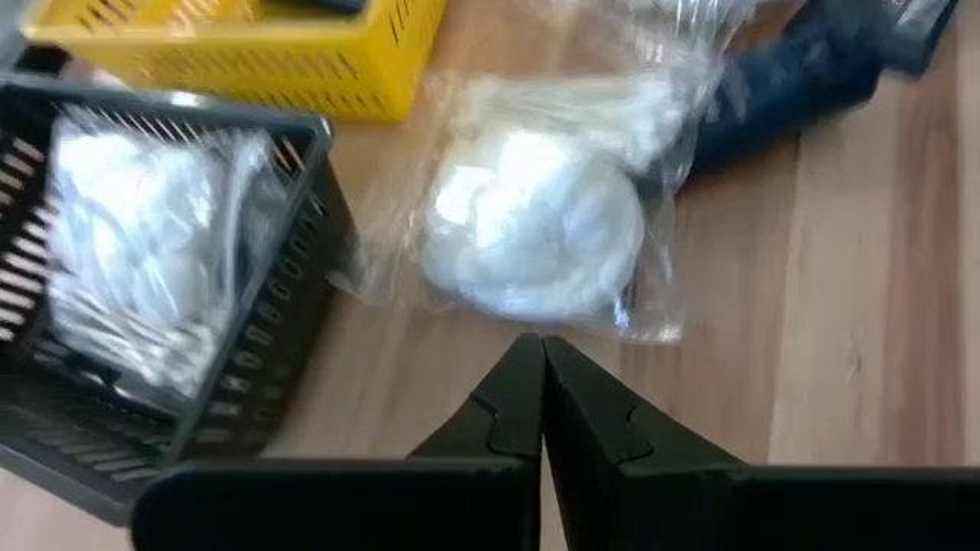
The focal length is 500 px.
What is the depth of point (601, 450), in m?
0.06
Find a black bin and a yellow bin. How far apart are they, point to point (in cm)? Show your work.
Black bin: pixel (89, 444), depth ≈ 14.3 cm
Yellow bin: pixel (339, 68), depth ≈ 17.5 cm
Difference in the image plane ≈ 13.8 cm
Depth difference = 17.5 - 14.3 = 3.2 cm
Total distance = √(difference in the image plane² + depth difference²) = √(13.8² + 3.2²) = 14.2 cm
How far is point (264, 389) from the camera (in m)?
0.15
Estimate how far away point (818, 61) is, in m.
0.15
